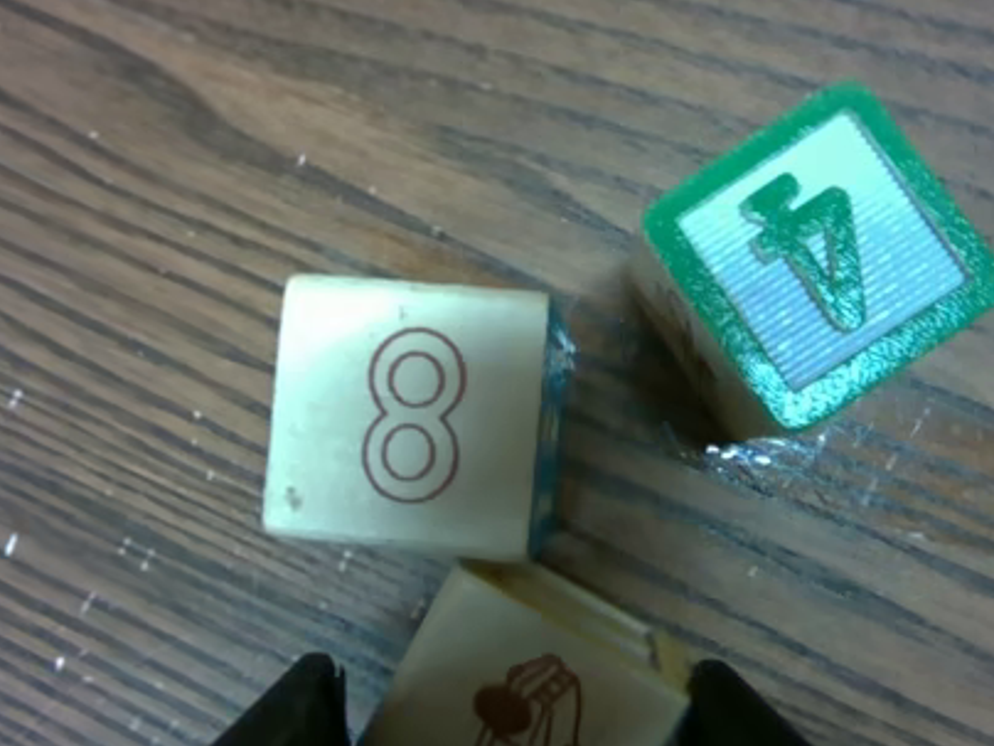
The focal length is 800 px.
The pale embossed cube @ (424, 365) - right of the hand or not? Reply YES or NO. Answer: NO
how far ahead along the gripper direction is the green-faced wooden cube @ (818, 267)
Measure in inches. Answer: The green-faced wooden cube @ (818, 267) lies ahead of the gripper tips, along the gripper axis, by 0.5 in.
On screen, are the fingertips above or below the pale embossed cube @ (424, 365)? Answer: The fingertips appear below the pale embossed cube @ (424, 365) in the picture.
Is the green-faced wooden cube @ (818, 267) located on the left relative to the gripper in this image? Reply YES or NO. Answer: NO
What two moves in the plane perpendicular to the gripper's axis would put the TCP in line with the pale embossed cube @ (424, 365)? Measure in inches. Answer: To line the gripper up with the pale embossed cube @ (424, 365) in its own frame, it should move 0.5 in left and 1.5 in up.
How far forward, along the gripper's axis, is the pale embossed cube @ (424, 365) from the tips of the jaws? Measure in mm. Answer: In the gripper's forward direction, the gap from the tips to the pale embossed cube @ (424, 365) measures 10 mm.
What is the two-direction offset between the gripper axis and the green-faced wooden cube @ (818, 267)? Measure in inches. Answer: In the gripper's own frame, pointing the fingers straight at the green-faced wooden cube @ (818, 267) calls for a shift of 1.2 in right and 1.9 in up.
